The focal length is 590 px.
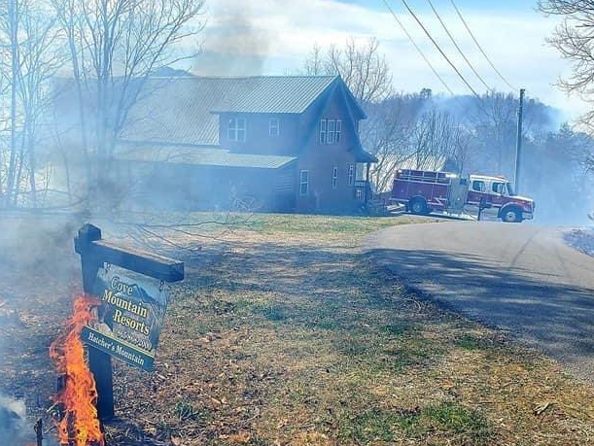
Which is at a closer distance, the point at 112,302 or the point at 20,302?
the point at 112,302

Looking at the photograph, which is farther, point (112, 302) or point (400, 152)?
point (400, 152)

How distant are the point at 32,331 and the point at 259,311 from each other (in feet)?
9.84

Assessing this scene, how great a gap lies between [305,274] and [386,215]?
2016 cm

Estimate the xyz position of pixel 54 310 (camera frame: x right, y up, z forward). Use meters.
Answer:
(-3.30, -1.19, 7.86)

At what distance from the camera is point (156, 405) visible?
5.15 meters

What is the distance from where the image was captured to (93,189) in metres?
11.4

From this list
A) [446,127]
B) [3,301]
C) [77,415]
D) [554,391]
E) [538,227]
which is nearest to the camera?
[77,415]

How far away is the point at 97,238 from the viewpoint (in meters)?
3.90

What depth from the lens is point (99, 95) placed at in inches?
762

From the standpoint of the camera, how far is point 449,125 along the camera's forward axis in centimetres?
7281

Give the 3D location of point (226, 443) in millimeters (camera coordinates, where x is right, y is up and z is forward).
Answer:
(-559, -1737, 4526)

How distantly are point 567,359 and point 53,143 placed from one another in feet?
45.1

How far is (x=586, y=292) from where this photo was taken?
33.9 ft

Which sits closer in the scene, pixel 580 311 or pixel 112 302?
pixel 112 302

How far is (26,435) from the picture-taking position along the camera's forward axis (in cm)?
432

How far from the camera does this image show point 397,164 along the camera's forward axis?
5581 cm

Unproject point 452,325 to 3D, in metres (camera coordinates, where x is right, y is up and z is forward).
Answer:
(2.05, -1.36, 7.84)

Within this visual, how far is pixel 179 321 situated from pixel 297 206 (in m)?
21.8

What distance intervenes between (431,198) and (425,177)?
1219mm

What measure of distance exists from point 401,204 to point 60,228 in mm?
26663

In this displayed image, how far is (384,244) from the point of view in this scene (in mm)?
15910

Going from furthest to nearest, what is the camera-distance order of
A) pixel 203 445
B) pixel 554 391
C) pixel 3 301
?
pixel 3 301 > pixel 554 391 > pixel 203 445
